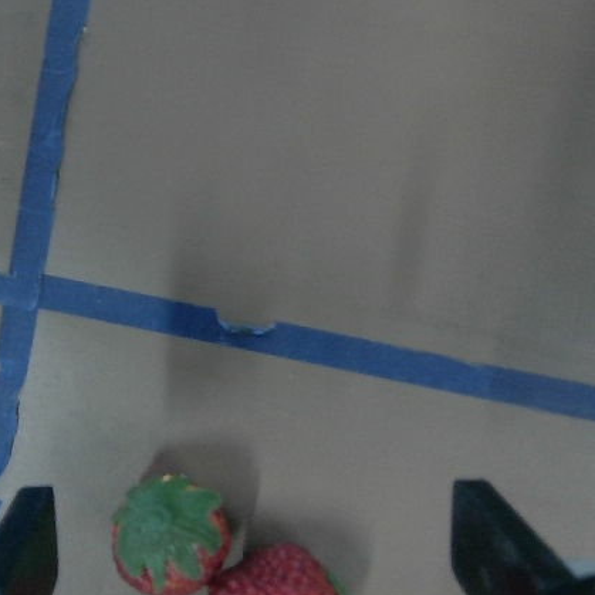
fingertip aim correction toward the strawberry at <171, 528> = left 1.9 cm / down 1.0 cm
